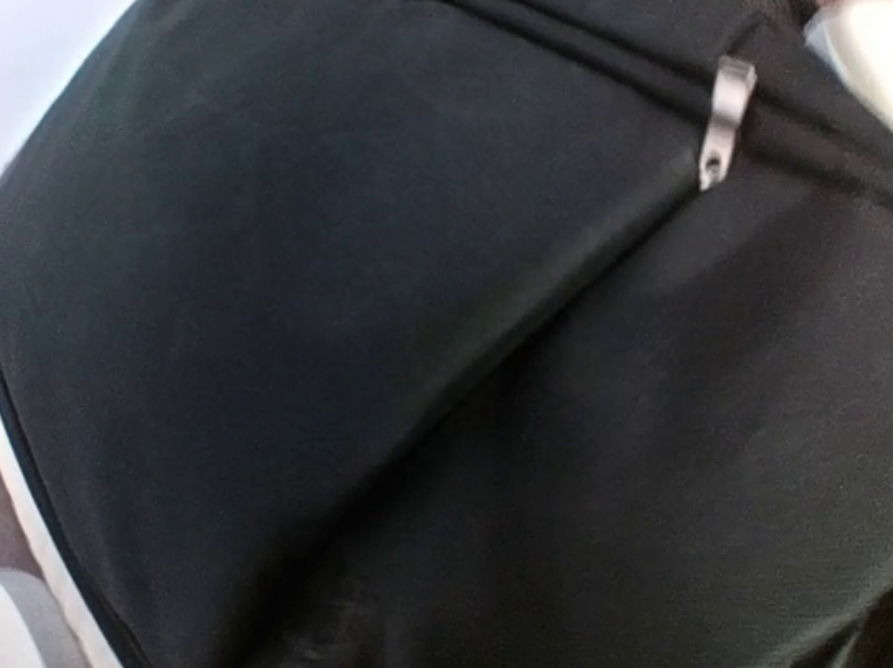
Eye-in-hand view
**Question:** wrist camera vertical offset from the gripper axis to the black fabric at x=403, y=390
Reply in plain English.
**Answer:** You need 2.0 cm up.

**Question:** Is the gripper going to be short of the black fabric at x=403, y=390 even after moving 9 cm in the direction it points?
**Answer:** no

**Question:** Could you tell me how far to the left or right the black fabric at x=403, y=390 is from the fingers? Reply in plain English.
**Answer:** Close to 1.9 cm left.

